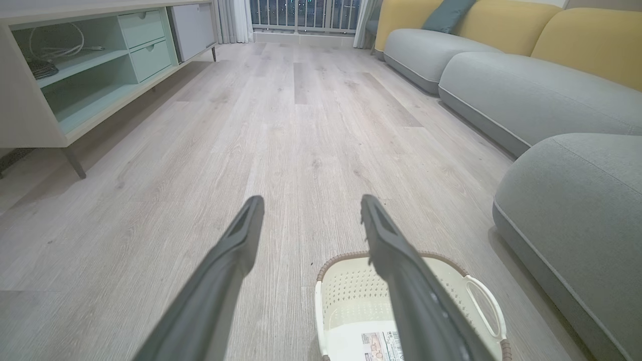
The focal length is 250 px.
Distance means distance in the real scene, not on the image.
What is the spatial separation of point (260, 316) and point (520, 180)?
28.65 inches

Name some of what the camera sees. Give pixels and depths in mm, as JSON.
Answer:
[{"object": "basket", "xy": [346, 306], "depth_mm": 544}]

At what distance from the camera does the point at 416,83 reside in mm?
2054

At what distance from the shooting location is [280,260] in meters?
0.657

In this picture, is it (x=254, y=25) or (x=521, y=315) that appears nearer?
(x=521, y=315)

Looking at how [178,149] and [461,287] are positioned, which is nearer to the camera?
[461,287]

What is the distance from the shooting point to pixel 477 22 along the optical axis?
6.968 ft

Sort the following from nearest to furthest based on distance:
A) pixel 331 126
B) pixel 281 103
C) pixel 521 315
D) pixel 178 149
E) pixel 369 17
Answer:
pixel 521 315
pixel 178 149
pixel 331 126
pixel 281 103
pixel 369 17

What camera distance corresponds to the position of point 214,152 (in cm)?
108.0

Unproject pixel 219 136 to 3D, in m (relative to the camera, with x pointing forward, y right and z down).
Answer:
(1.197, -0.485, -0.180)

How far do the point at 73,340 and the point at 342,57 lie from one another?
314.8 cm

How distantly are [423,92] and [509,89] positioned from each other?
33.89 inches

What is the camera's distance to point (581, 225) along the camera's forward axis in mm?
473

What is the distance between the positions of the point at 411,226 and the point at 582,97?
0.859 meters

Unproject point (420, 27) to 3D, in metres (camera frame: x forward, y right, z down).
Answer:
(2.662, 1.129, -1.614)

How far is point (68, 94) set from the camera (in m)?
1.042

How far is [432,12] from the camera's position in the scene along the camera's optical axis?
2569 millimetres

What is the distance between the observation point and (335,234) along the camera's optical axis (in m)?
0.738
